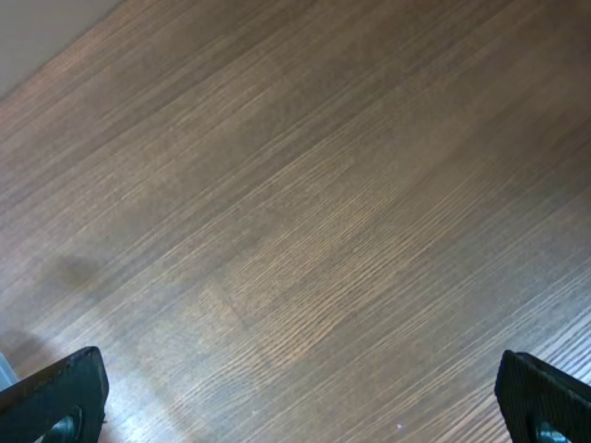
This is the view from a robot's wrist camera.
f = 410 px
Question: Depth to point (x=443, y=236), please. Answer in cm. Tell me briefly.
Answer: From where the picture was taken, point (x=443, y=236) is about 34.7 cm away.

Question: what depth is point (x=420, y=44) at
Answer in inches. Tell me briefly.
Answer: Seen from the camera, point (x=420, y=44) lies at a depth of 14.9 in.

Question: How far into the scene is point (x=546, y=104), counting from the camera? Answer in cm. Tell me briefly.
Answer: The depth of point (x=546, y=104) is 35.4 cm.

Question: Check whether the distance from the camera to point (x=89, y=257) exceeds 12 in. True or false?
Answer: True.

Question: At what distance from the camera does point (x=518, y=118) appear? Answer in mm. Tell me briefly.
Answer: Point (x=518, y=118) lies at roughly 355 mm from the camera.

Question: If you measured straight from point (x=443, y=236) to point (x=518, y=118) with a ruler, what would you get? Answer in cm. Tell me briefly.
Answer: Taking depth into account, point (x=443, y=236) and point (x=518, y=118) are 12.8 cm apart.

